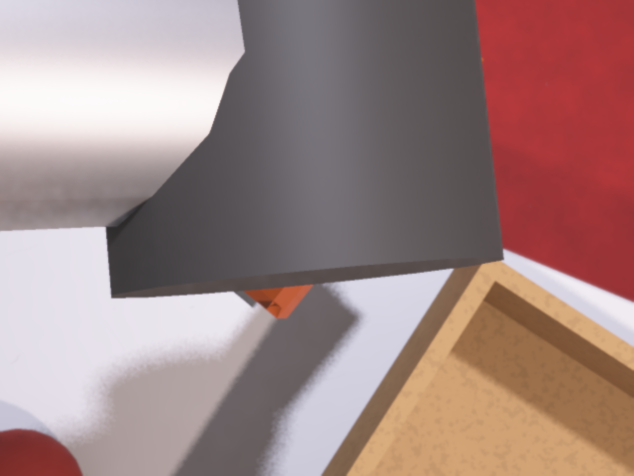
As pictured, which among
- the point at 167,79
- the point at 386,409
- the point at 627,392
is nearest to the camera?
the point at 167,79

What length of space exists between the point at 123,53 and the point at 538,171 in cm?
132.7

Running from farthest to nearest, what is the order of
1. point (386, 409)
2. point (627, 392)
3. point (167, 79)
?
point (627, 392) → point (386, 409) → point (167, 79)

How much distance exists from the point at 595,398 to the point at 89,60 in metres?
0.522

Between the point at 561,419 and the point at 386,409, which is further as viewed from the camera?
the point at 561,419

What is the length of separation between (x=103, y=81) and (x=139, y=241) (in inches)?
1.38

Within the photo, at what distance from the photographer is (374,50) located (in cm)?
17.7

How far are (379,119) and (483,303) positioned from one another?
46.0cm

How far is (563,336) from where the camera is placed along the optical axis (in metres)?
0.548

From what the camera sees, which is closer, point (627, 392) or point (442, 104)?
point (442, 104)

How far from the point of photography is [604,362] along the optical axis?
1.776 ft

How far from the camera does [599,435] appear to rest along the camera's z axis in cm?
61.4

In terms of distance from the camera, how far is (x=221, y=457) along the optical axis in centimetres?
61.6

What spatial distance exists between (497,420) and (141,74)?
49.5 centimetres

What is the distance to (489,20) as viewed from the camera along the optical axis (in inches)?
57.27

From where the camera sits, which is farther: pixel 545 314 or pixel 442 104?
pixel 545 314

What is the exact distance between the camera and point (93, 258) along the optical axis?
0.626 meters

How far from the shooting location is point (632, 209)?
1.432 m

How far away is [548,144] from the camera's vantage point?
144.0 cm

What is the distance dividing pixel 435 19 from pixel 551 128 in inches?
51.33

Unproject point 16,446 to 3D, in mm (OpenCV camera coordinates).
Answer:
(-174, 121, 557)

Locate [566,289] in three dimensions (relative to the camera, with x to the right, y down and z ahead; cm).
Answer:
(16.2, 3.3, 62.5)

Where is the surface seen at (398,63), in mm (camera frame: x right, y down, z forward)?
(15, -32, 179)
